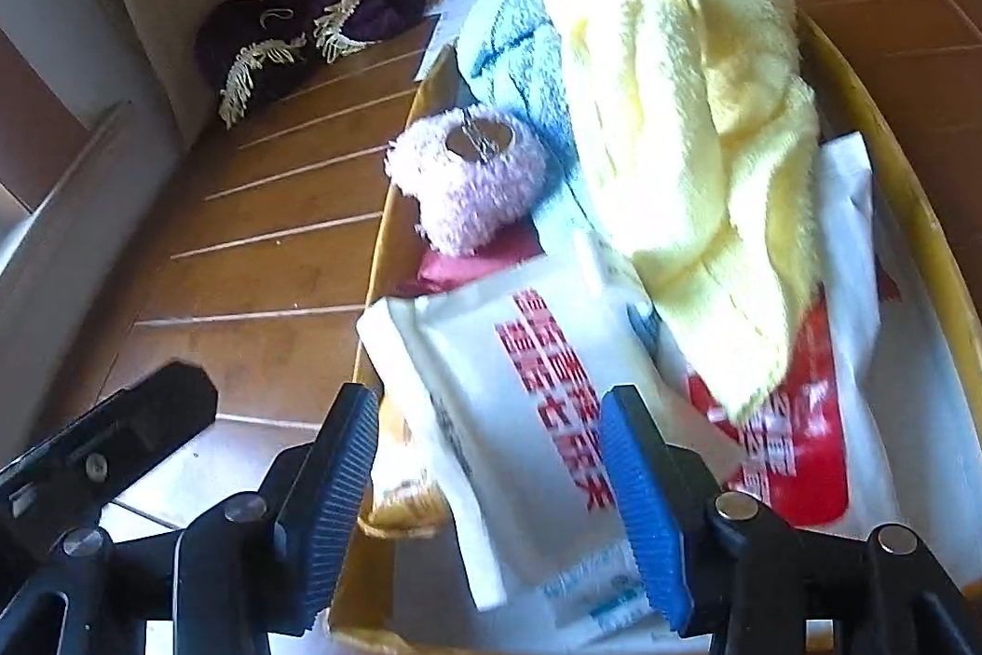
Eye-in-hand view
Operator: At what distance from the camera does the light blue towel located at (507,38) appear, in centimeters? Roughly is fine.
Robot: Roughly 21 cm from the viewpoint.
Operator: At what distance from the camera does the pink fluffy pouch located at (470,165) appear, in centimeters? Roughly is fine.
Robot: Roughly 18 cm from the viewpoint.
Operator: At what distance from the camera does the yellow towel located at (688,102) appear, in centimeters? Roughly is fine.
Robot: Roughly 13 cm from the viewpoint.
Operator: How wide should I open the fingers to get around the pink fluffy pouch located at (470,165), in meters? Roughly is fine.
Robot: That'd be about 0.04 m.
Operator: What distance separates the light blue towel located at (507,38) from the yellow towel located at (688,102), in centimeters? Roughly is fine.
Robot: 9 cm
